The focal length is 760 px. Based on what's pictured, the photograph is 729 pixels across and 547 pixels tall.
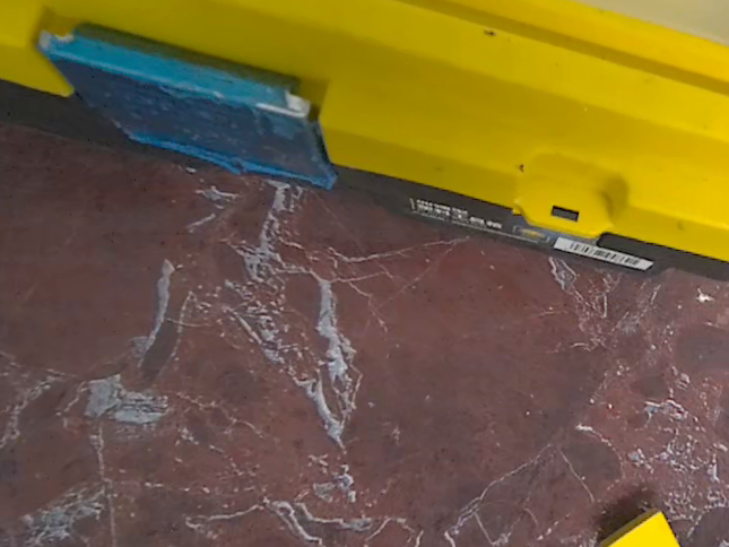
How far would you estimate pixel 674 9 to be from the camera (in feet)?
0.589

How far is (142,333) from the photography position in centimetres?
36.4

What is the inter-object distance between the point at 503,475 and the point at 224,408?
0.395 feet

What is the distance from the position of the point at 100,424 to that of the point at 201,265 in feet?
0.233

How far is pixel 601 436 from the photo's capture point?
13.13 inches

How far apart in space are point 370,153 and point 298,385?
0.522ft

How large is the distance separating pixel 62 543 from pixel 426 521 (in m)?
0.140

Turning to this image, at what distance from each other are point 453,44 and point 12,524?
27.1 cm

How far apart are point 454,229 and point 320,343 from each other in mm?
75

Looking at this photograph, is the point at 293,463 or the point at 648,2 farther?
the point at 293,463

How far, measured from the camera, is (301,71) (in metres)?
0.206

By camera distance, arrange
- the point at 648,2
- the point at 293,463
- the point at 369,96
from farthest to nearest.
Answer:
the point at 293,463 → the point at 369,96 → the point at 648,2

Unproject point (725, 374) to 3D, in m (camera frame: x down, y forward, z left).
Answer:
(0.046, 0.331, -0.168)

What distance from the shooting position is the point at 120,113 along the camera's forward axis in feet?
0.798

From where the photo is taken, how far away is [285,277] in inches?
14.23

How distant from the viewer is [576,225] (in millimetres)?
217

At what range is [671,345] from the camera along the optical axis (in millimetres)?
336

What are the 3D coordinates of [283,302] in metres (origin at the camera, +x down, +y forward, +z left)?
(0.012, 0.360, 0.031)

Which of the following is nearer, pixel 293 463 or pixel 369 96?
pixel 369 96

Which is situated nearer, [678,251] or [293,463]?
[678,251]

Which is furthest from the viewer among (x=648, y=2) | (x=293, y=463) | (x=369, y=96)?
(x=293, y=463)

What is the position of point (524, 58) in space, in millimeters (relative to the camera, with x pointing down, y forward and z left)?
(-48, 178, -38)

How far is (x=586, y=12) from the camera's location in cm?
18.1
